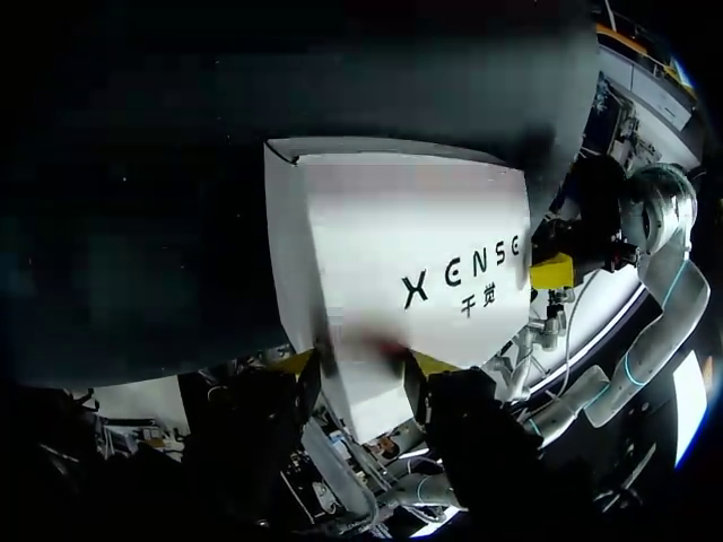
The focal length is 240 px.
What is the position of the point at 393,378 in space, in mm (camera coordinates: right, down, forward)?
(14, 54, 104)

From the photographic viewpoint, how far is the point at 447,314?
0.385 feet

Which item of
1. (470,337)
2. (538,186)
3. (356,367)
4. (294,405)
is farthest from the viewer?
(538,186)

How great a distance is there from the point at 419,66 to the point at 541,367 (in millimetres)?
2185

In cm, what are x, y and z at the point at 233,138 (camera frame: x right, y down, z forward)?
(-5.9, -5.7, 8.5)

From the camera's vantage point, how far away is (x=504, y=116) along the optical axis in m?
0.166

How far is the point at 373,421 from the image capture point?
0.336ft

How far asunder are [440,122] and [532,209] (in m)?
0.381

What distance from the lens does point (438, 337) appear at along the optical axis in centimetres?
11.7

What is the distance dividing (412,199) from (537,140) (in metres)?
0.291

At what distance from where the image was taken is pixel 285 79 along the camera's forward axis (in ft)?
0.257

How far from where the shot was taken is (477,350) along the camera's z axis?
14.6cm

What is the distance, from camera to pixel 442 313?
0.376 ft

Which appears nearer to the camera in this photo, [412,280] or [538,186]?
[412,280]

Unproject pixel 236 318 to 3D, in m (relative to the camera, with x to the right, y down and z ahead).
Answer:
(-0.096, 0.040, 0.159)

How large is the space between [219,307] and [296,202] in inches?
4.42

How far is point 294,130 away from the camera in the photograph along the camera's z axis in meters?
0.099

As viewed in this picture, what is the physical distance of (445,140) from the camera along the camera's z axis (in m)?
0.154

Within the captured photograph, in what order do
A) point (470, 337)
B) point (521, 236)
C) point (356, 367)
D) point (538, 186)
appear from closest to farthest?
point (356, 367) < point (470, 337) < point (521, 236) < point (538, 186)

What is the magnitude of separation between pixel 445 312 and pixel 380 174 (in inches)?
2.96

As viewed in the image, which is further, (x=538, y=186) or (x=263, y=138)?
(x=538, y=186)

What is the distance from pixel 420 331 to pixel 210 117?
13.7 centimetres

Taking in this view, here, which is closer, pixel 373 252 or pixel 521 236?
pixel 373 252
